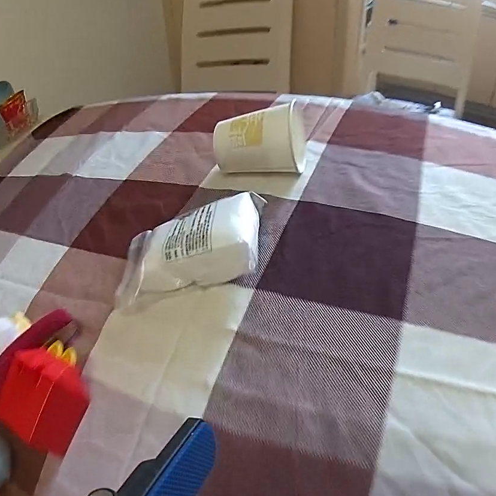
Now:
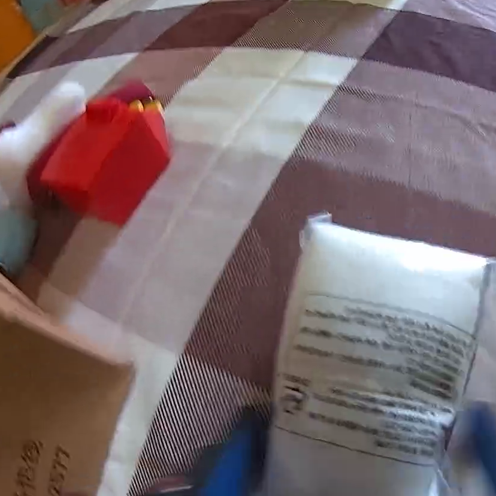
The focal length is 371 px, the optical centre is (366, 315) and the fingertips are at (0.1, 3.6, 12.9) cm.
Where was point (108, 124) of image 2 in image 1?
[37, 384]
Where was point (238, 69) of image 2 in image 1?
[152, 309]
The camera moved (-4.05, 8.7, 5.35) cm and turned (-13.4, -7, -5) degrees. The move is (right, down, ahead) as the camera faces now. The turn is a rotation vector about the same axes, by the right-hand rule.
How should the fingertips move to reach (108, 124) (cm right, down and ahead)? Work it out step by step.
Same point in image 1: (37, 384)
Lens distortion: too large to triangulate
Depth by eye ≈ 13.4 cm
Right of the camera ≈ -13.0 cm
Down from the camera ≈ -9.6 cm
Offset = (right, down, depth) - fingertips = (-13.0, -9.6, 13.4) - (0.1, 3.6, 12.9) = (-13.1, -13.2, 0.5) cm
Between the fingers? no
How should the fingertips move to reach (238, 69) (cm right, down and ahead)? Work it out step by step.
Same point in image 1: (152, 309)
Lens distortion: too large to triangulate
Depth by eye ≈ 20.4 cm
Right of the camera ≈ -8.9 cm
Down from the camera ≈ -17.0 cm
Offset = (right, down, depth) - fingertips = (-8.9, -17.0, 20.4) - (0.1, 3.6, 12.9) = (-9.0, -20.6, 7.5) cm
Between the fingers? no
